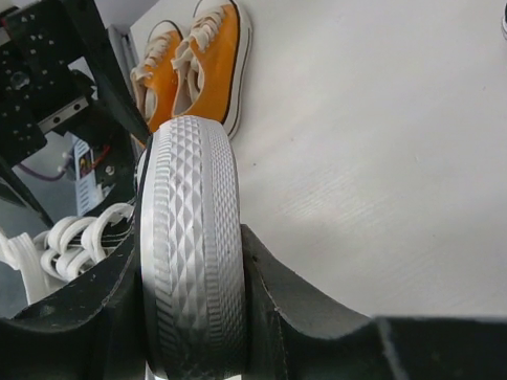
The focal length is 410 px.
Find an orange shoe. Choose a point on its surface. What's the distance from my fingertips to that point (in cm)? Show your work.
Where the fingertips would meet: pixel (195, 233), depth ≈ 14.9 cm
Orange shoe: pixel (210, 61), depth ≈ 49.0 cm
Forward = object depth − fingertip depth = 49.0 − 14.9 = 34.1 cm
Right of the fingertips ≈ 0.8 cm
Down from the fingertips ≈ -15.9 cm
Straight-line distance = √(forward² + right² + down²) = √(34.1² + 0.8² + (-15.9)²) = 37.6 cm
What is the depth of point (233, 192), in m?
0.114
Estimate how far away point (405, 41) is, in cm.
40.5
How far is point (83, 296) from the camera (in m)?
0.082
